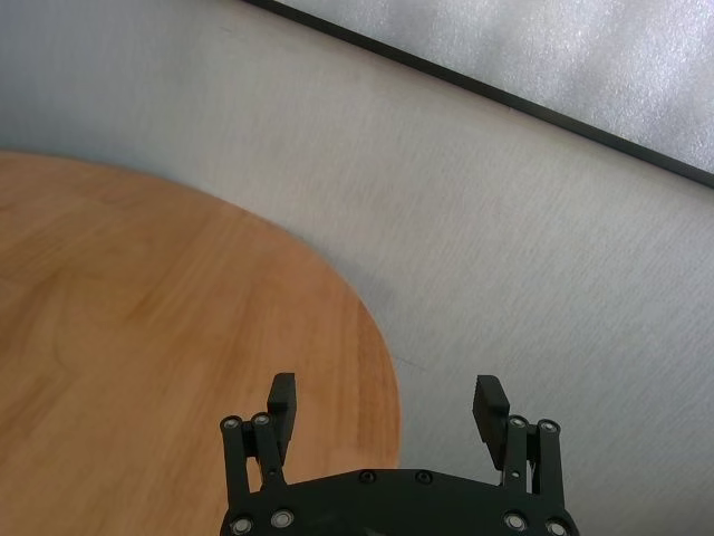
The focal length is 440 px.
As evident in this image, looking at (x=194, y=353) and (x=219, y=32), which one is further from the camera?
(x=219, y=32)

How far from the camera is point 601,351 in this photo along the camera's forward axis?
54.5 centimetres

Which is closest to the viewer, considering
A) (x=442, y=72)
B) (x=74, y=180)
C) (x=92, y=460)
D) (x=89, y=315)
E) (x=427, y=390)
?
(x=92, y=460)

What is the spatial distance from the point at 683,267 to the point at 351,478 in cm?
52.2

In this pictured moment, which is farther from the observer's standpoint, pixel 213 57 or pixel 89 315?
pixel 213 57

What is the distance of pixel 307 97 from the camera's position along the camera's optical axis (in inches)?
20.36

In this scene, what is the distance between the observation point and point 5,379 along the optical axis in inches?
10.75

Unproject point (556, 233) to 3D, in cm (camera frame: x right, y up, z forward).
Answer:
(22.9, 4.2, 50.4)

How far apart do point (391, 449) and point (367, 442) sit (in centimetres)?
1.8

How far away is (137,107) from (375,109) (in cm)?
32.2

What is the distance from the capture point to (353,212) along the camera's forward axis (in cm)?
55.9

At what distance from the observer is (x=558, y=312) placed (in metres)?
0.540

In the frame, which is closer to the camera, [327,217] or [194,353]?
[194,353]

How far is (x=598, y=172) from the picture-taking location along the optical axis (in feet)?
1.531

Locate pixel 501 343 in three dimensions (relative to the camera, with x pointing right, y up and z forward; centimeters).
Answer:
(18.9, -9.5, 57.6)

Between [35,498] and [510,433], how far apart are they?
24.0 cm

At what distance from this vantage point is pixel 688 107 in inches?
15.96

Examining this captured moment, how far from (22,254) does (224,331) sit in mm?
186

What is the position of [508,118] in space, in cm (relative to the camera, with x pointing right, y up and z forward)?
(16.2, 16.2, 46.9)

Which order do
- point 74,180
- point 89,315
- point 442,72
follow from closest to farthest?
1. point 89,315
2. point 442,72
3. point 74,180

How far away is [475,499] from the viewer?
0.103m

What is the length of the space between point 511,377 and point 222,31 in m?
0.567

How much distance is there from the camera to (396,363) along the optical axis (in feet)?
2.069
